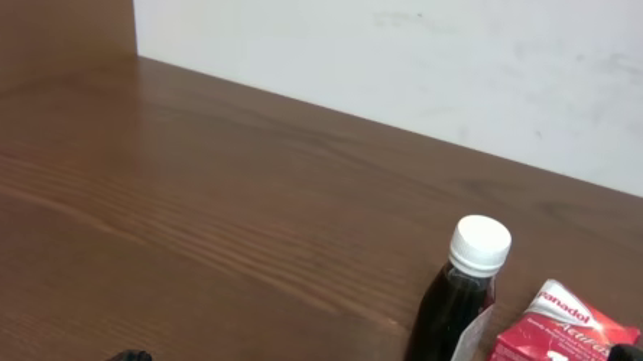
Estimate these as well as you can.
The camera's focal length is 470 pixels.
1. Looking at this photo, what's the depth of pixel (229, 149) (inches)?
It's about 20.7 in away.
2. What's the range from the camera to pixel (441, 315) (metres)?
Estimated at 0.254 m.
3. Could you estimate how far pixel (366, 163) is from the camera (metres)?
Depth: 0.531 m.
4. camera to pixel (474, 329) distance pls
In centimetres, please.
25.9 cm.
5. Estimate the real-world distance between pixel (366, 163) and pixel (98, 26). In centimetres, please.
They're about 41.1 cm apart.
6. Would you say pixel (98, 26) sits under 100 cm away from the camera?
yes
